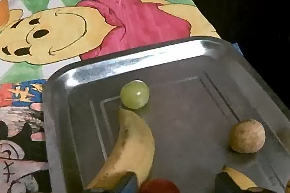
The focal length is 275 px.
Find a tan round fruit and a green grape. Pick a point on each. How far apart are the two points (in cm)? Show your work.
Tan round fruit: at (247, 135), depth ≈ 20.3 cm
Green grape: at (135, 94), depth ≈ 23.5 cm
Offset in the image plane ≈ 9.5 cm
Depth offset = 23.5 - 20.3 = 3.2 cm
Distance = √(offset in the image plane² + depth offset²) = √(9.5² + 3.2²) = 10.0 cm
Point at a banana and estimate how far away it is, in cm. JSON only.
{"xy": [129, 147], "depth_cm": 18.2}
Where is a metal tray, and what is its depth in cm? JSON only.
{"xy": [210, 55], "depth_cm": 30.0}
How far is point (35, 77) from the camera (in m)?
0.273
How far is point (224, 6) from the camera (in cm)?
77.7
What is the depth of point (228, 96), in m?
0.261
